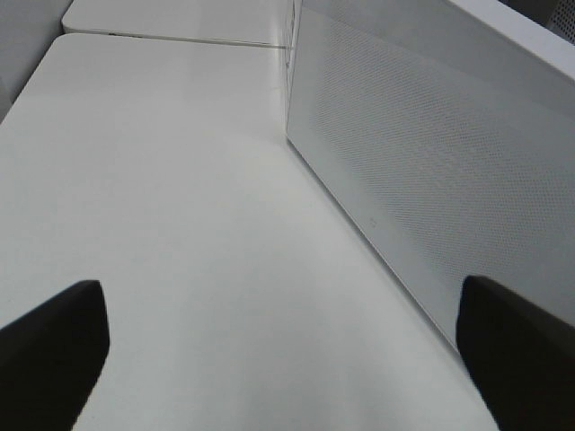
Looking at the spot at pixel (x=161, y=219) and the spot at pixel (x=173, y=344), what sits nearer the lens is the spot at pixel (x=173, y=344).
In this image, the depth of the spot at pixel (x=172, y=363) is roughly 34.5 centimeters.
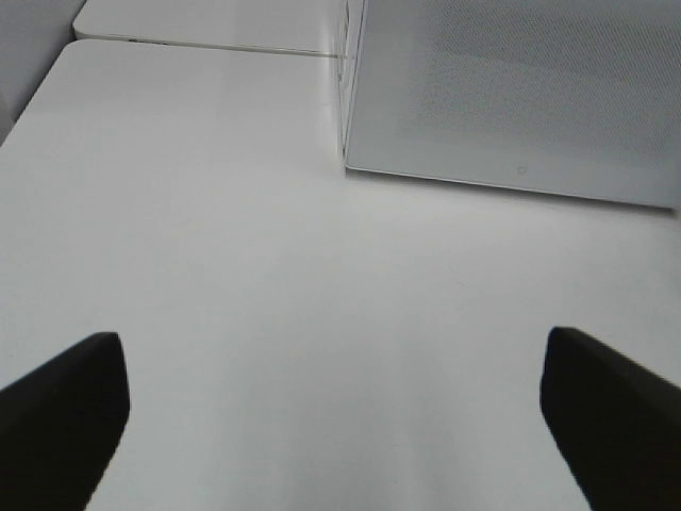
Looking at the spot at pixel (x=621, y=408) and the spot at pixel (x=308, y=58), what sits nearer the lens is the spot at pixel (x=621, y=408).
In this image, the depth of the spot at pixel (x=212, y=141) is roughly 55.0 centimeters.
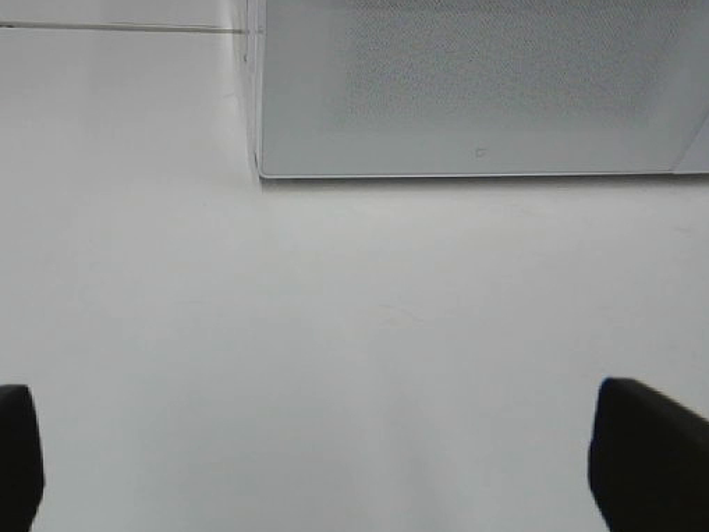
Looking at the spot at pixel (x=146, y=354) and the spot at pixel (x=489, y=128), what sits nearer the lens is the spot at pixel (x=146, y=354).
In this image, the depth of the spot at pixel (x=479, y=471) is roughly 38.6 centimeters.
